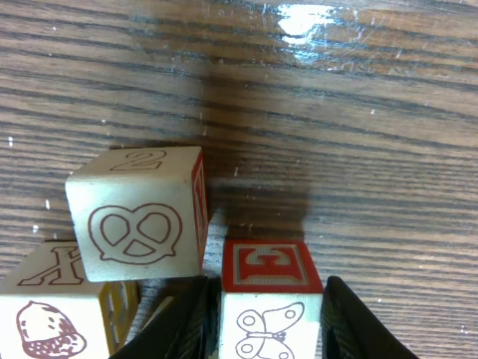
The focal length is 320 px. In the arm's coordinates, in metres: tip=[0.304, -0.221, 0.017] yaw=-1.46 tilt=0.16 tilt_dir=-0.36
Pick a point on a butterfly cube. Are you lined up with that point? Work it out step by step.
Butterfly cube: pixel (271, 304)
Going straight down, the gripper lands at: (256, 295)
Gap right in the image ≈ 0.002 m
Gap up in the image ≈ 0.004 m
Image right, in the arm's axes = (cos(yaw), sin(yaw)) = (cos(-1.46), sin(-1.46)) = (0.111, -0.994)
Image up, in the arm's axes = (-sin(yaw), cos(yaw)) = (0.994, 0.111)
Move = gap right × image right + gap up × image up = 0.002 × (0.111, -0.994) + 0.004 × (0.994, 0.111) = (0.004, -0.002) m
Target = tip + move = (0.304, -0.221) + (0.004, -0.002) = (0.308, -0.223) m
Distance to move = √(0.004² + (-0.002)²) = 0.004 m
Lined up (within 0.02 m)? 0.004 < 0.02, so yes
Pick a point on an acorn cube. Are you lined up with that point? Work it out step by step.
Acorn cube: pixel (48, 321)
Going straight down, the gripper lands at: (256, 295)
Gap right in the image ≈ -0.059 m
Gap up in the image ≈ -0.004 m
Image right, in the arm's axes = (cos(yaw), sin(yaw)) = (cos(-1.46), sin(-1.46)) = (0.111, -0.994)
Image up, in the arm's axes = (-sin(yaw), cos(yaw)) = (0.994, 0.111)
Move = gap right × image right + gap up × image up = -0.059 × (0.111, -0.994) + (-0.004) × (0.994, 0.111) = (-0.011, 0.058) m
Target = tip + move = (0.304, -0.221) + (-0.011, 0.058) = (0.293, -0.163) m
Distance to move = √((-0.011)² + 0.058²) = 0.059 m
Lined up (within 0.02 m)? 0.059 ≥ 0.02, so no
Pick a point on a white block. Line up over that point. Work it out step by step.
White block: pixel (154, 258)
Going straight down, the gripper lands at: (256, 295)
Gap right in the image ≈ -0.027 m
Gap up in the image ≈ 0.016 m
Image right, in the arm's axes = (cos(yaw), sin(yaw)) = (cos(-1.46), sin(-1.46)) = (0.111, -0.994)
Image up, in the arm's axes = (-sin(yaw), cos(yaw)) = (0.994, 0.111)
Move = gap right × image right + gap up × image up = -0.027 × (0.111, -0.994) + 0.016 × (0.994, 0.111) = (0.013, 0.029) m
Target = tip + move = (0.304, -0.221) + (0.013, 0.029) = (0.317, -0.192) m
Distance to move = √(0.013² + 0.029²) = 0.032 m
Lined up before the move (within 0.02 m)? 0.032 ≥ 0.02, so no
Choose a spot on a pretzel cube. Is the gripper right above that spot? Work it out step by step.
Pretzel cube: pixel (136, 227)
Going straight down, the gripper lands at: (256, 295)
Gap right in the image ≈ -0.031 m
Gap up in the image ≈ 0.026 m
Image right, in the arm's axes = (cos(yaw), sin(yaw)) = (cos(-1.46), sin(-1.46)) = (0.111, -0.994)
Image up, in the arm's axes = (-sin(yaw), cos(yaw)) = (0.994, 0.111)
Move = gap right × image right + gap up × image up = -0.031 × (0.111, -0.994) + 0.026 × (0.994, 0.111) = (0.022, 0.034) m
Target = tip + move = (0.304, -0.221) + (0.022, 0.034) = (0.326, -0.187) m
Distance to move = √(0.022² + 0.034²) = 0.040 m
Lined up (within 0.02 m)? 0.040 ≥ 0.02, so no
